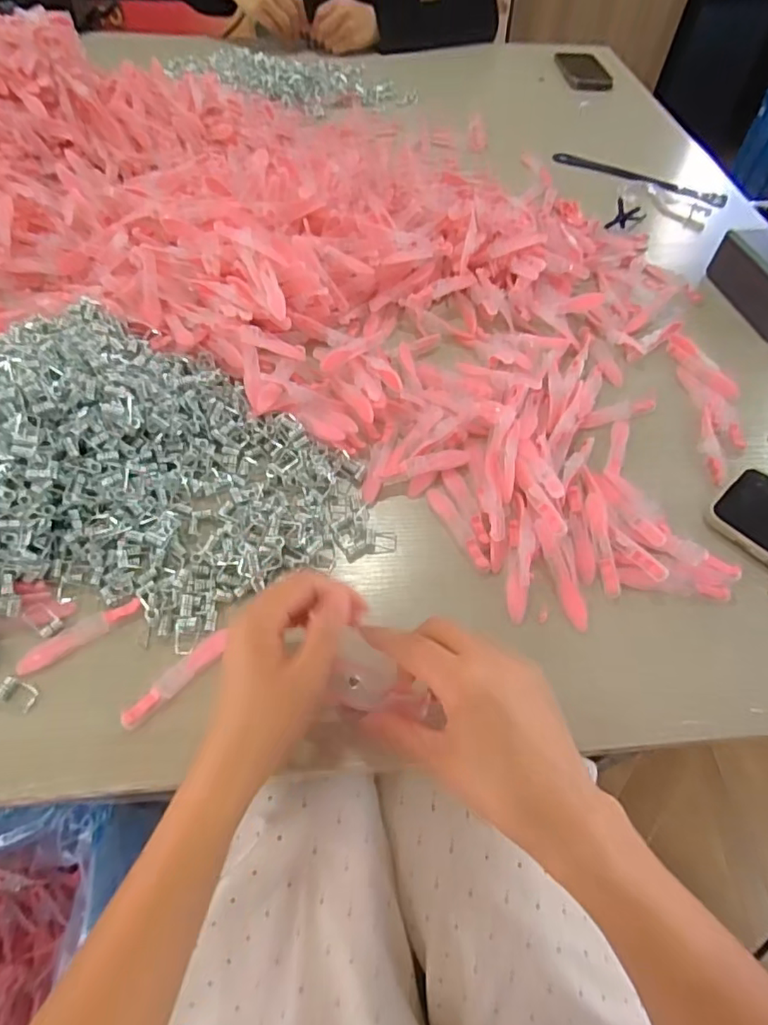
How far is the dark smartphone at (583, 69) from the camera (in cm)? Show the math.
Edge pixels: (555, 53), (612, 88)
Actual size across the line of sight ≈ 11.0 cm
Apparent size = √((612 - 555)² + (88 - 53)²) = 67 px
Focal length ≈ 560 px
Depth = focal length × actual size / apparent size = 560 × 11.0 / 67 = 91.9 cm
